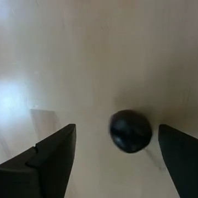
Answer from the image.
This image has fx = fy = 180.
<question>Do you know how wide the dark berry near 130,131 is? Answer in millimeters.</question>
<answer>25</answer>
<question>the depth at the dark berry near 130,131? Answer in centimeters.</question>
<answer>10.8</answer>
